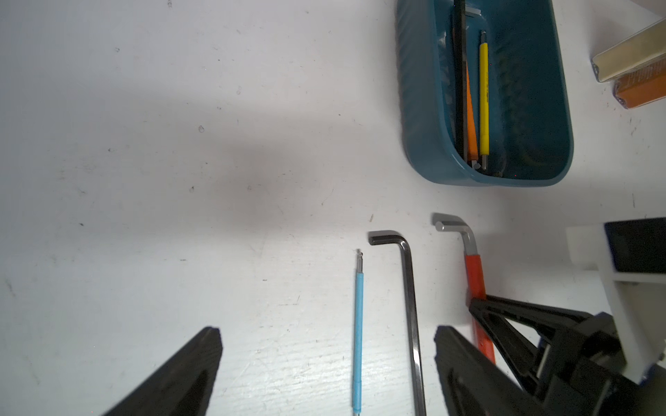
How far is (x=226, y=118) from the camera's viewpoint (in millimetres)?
202

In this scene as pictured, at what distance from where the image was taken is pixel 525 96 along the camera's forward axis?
265 mm

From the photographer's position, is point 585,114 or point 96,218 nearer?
point 96,218

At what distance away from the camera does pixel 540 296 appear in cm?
28.1

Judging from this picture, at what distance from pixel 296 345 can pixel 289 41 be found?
0.263 metres

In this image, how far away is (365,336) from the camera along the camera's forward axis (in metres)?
0.213

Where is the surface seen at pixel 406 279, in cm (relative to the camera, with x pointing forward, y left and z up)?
(22.7, -7.6, -6.9)

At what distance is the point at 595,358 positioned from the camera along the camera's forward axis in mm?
148

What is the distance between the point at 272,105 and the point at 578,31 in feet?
1.701

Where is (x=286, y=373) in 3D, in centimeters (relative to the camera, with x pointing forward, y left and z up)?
(19.1, 3.5, -13.0)

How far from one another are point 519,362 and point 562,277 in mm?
196

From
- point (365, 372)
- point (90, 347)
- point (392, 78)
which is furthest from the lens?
point (392, 78)

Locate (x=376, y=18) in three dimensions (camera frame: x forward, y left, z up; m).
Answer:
(0.263, -0.053, 0.196)

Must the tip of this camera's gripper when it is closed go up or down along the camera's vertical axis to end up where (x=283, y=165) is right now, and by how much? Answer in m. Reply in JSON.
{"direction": "up", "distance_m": 0.082}

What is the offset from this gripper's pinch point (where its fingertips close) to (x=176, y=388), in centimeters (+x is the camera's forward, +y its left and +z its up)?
(-2.8, 4.4, 0.0)

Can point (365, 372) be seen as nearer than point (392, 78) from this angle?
Yes

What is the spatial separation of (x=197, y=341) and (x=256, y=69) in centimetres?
21.1

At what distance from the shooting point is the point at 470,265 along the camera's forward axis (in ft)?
0.816

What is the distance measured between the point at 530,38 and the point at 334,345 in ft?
1.221

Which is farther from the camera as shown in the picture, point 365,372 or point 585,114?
point 585,114

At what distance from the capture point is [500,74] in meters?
0.292

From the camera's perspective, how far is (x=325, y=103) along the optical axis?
0.232 metres

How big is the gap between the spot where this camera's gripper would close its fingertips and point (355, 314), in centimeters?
12.7

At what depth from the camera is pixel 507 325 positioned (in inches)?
7.92

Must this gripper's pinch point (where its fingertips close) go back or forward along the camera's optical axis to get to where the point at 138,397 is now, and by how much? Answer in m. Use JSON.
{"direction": "back", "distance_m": 0.035}

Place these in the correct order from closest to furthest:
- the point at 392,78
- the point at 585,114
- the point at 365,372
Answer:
1. the point at 365,372
2. the point at 392,78
3. the point at 585,114

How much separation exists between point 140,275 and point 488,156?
360 millimetres
